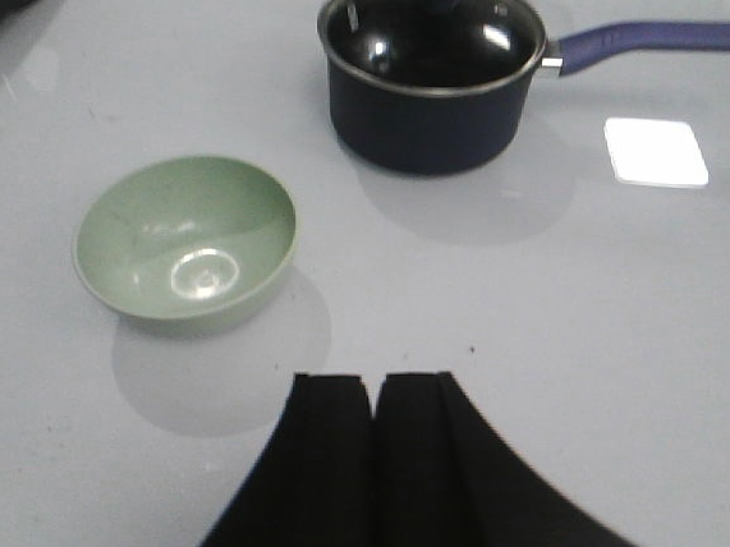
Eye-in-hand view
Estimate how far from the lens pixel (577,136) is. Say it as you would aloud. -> fifty-three centimetres
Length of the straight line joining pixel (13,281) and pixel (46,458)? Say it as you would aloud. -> fourteen centimetres
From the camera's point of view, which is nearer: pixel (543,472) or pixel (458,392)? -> pixel (458,392)
